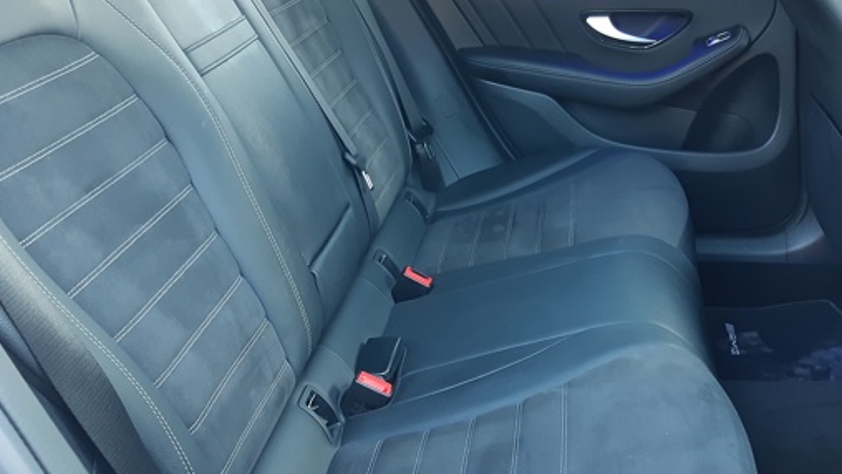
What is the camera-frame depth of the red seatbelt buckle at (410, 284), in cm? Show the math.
Opposite edges: (394, 284), (433, 284)
Real size across the view ≈ 6.0 cm
Apparent size = 433 - 394 = 39 px
Focal length ≈ 1000 px
Distance = focal length × real size / apparent size = 1000 × 6.0 / 39 = 153.8 cm
